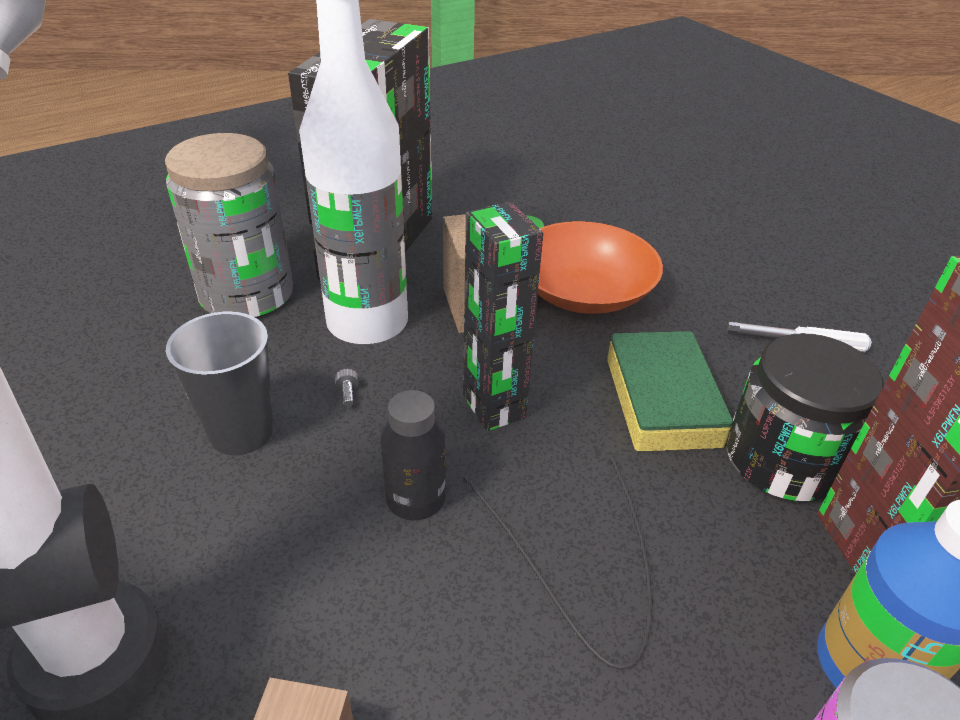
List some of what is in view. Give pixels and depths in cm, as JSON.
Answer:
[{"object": "sponge", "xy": [667, 392], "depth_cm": 59.2}, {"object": "jar", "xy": [801, 414], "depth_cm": 50.0}]

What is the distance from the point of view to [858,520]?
0.50m

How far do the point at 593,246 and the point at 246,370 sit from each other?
39.8cm

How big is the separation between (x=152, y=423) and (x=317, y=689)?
0.29m

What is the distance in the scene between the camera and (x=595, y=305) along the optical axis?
26.36 inches

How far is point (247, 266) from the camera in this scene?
0.66 meters

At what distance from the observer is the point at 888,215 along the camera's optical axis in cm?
87.2

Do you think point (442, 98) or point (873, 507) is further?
point (442, 98)

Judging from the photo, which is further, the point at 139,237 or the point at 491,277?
the point at 139,237

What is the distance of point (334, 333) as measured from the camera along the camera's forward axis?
680 millimetres

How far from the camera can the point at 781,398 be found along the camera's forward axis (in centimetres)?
50.6

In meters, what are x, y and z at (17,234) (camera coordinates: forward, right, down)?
(0.795, -0.490, -0.133)

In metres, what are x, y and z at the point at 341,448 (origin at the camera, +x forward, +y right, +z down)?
(0.579, -0.107, 0.068)

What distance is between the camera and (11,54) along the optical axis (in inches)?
128.87

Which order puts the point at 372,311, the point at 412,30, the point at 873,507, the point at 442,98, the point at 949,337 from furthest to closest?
the point at 442,98 > the point at 412,30 > the point at 372,311 > the point at 873,507 > the point at 949,337

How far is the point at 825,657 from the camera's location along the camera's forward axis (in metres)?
0.45

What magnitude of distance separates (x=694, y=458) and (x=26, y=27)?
0.62m

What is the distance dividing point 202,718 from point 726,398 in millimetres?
454
